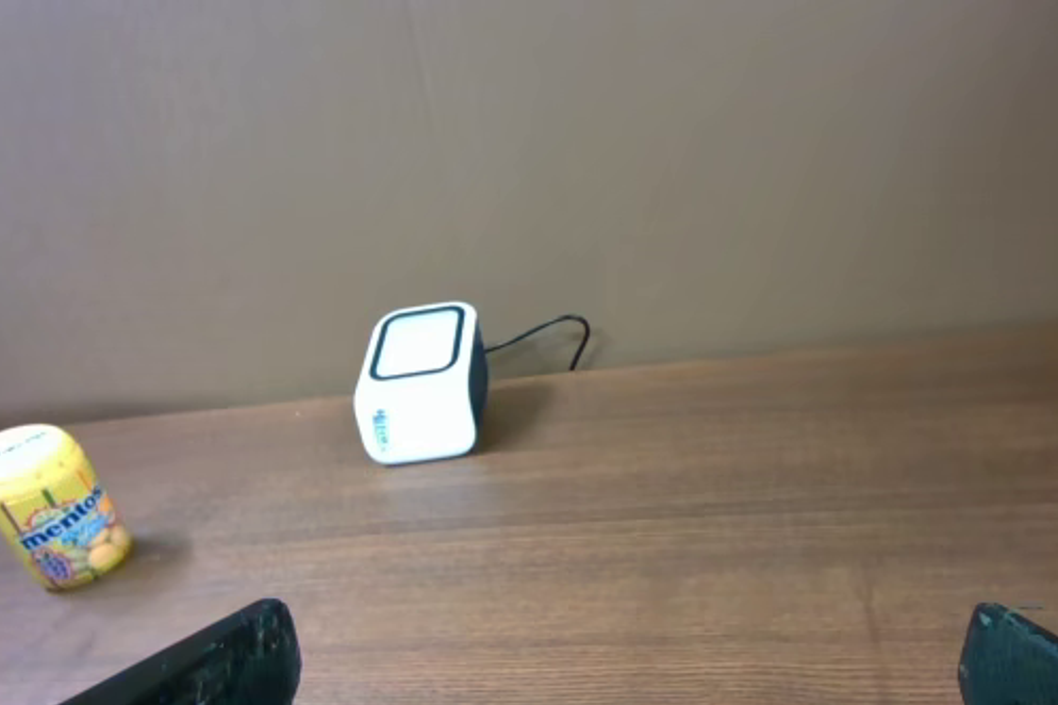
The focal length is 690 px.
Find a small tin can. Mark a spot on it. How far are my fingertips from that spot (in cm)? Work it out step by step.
Where the fingertips would meet: at (628, 634), depth ≈ 9.5 cm
Small tin can: at (28, 469), depth ≈ 41.7 cm
Forward = object depth − fingertip depth = 41.7 − 9.5 = 32.2 cm
Right of the fingertips ≈ -36.7 cm
Down from the fingertips ≈ 1.9 cm
Total distance = √(forward² + right² + down²) = √(32.2² + (-36.7)² + 1.9²) = 48.9 cm
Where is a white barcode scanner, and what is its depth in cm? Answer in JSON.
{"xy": [426, 373], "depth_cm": 52.3}
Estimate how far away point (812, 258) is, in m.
0.597
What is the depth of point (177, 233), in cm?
64.0
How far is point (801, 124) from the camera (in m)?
0.551
